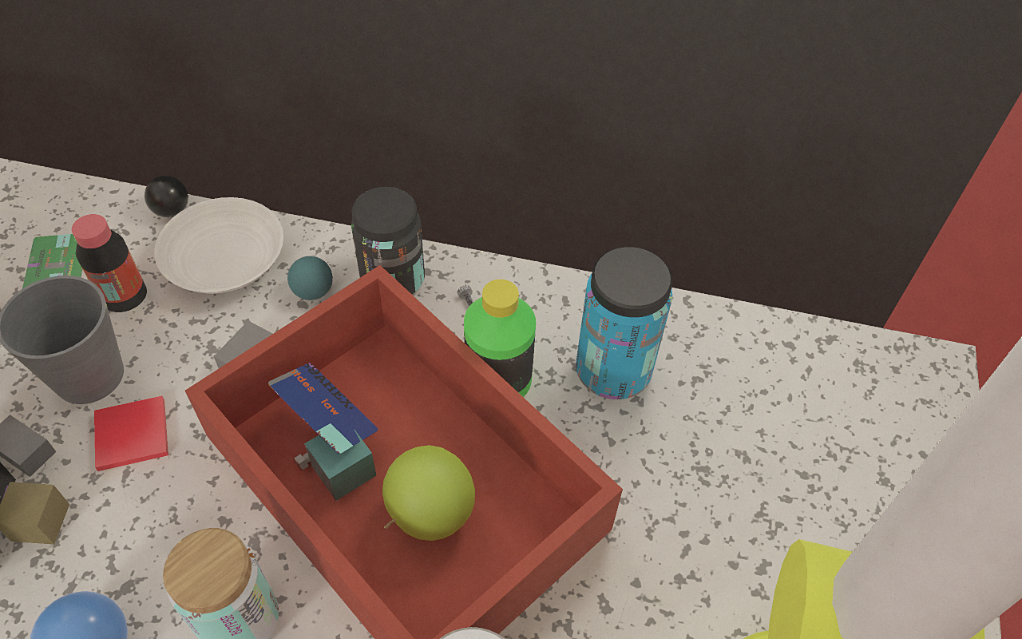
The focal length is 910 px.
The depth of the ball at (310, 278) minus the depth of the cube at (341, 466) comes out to 12 centimetres.
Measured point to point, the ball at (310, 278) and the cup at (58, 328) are 23 centimetres apart.
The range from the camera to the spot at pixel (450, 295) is 90 centimetres.
